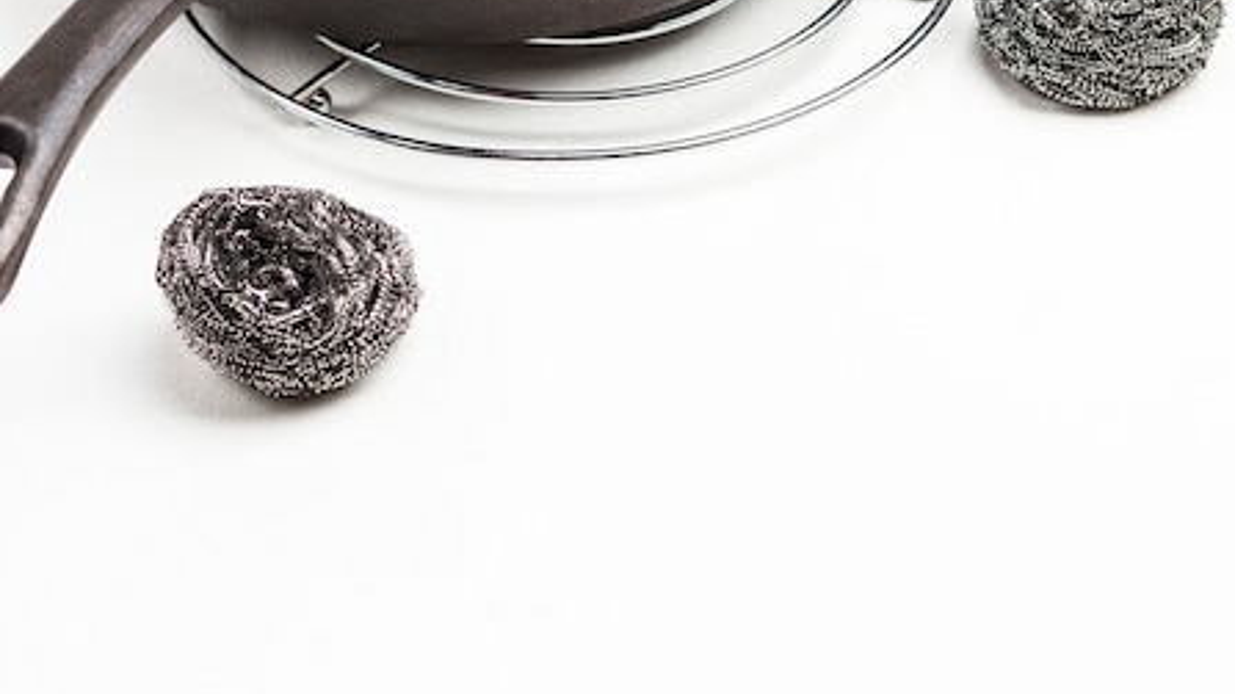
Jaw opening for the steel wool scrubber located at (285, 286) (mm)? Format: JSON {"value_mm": 59}
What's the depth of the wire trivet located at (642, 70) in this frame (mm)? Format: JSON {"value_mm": 858}
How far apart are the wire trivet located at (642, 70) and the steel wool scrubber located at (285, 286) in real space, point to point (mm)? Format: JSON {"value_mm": 149}
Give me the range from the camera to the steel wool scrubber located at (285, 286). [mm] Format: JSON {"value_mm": 739}
